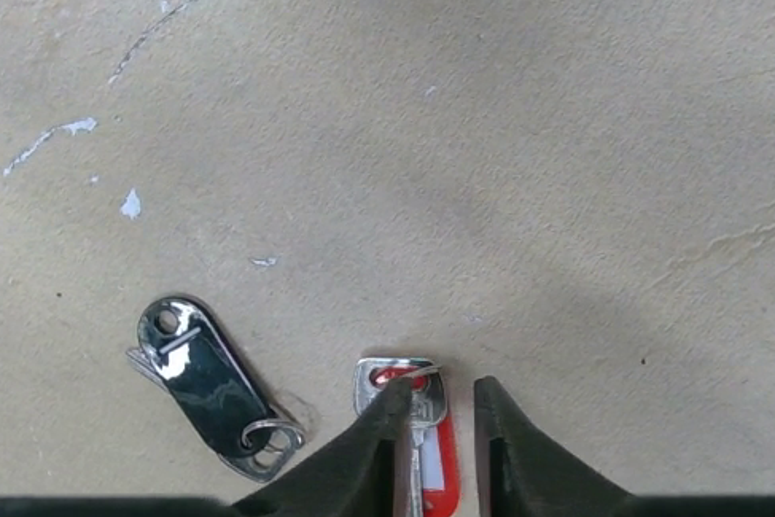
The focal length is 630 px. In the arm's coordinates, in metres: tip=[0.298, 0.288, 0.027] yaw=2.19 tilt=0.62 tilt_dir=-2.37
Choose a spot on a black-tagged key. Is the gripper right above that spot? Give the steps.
Black-tagged key: at (209, 387)
Spot straight below the gripper: (448, 368)
Offset right in the image: about -0.064 m
Offset up in the image: about -0.006 m
Image right, in the arm's axes = (cos(yaw), sin(yaw)) = (cos(2.19), sin(2.19)) = (-0.580, 0.814)
Image up, in the arm's axes = (-sin(yaw), cos(yaw)) = (-0.814, -0.580)
Move = offset right * image right + offset up * image up = -0.064 * (-0.580, 0.814) + (-0.006) * (-0.814, -0.580) = (0.042, -0.049) m
New position = tip + move = (0.298, 0.288) + (0.042, -0.049) = (0.340, 0.239) m
Length of the move = sqrt(0.042^2 + (-0.049)^2) = 0.065 m
Lined up (within 0.02 m)? 0.065 >= 0.02, so no
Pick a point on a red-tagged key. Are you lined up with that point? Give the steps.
Red-tagged key: at (432, 474)
Spot straight below the gripper: (448, 368)
Offset right in the image: about -0.004 m
Offset up in the image: about -0.030 m
Image right, in the arm's axes = (cos(yaw), sin(yaw)) = (cos(2.19), sin(2.19)) = (-0.580, 0.814)
Image up, in the arm's axes = (-sin(yaw), cos(yaw)) = (-0.814, -0.580)
Move = offset right * image right + offset up * image up = -0.004 * (-0.580, 0.814) + (-0.030) * (-0.814, -0.580) = (0.027, 0.014) m
New position = tip + move = (0.298, 0.288) + (0.027, 0.014) = (0.325, 0.302) m
Length of the move = sqrt(0.027^2 + 0.014^2) = 0.030 m
Lined up (within 0.02 m)? 0.030 >= 0.02, so no
